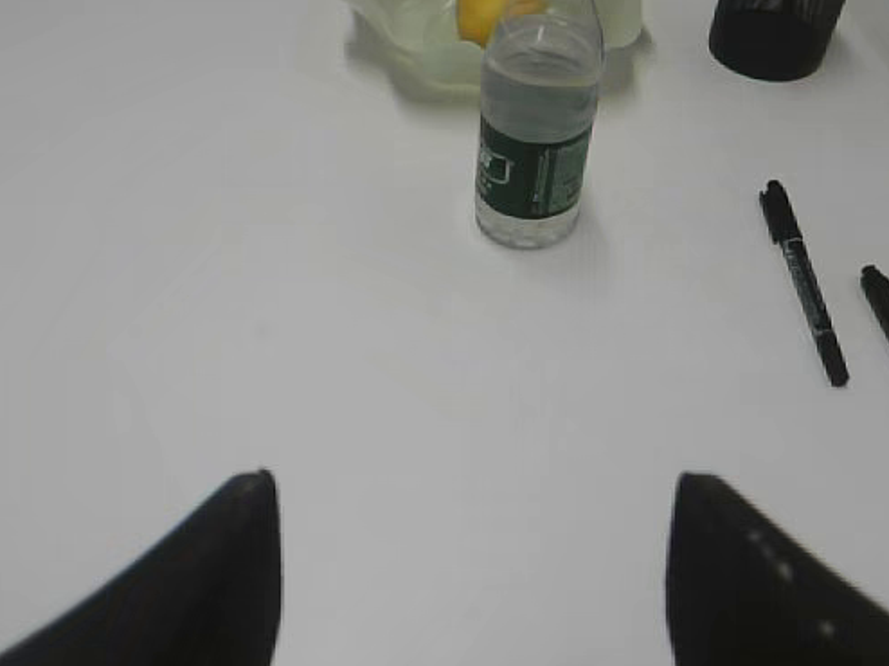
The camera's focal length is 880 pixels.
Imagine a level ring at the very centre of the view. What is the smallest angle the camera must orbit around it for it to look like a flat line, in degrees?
51
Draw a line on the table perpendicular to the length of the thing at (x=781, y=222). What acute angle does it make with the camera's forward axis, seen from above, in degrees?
87
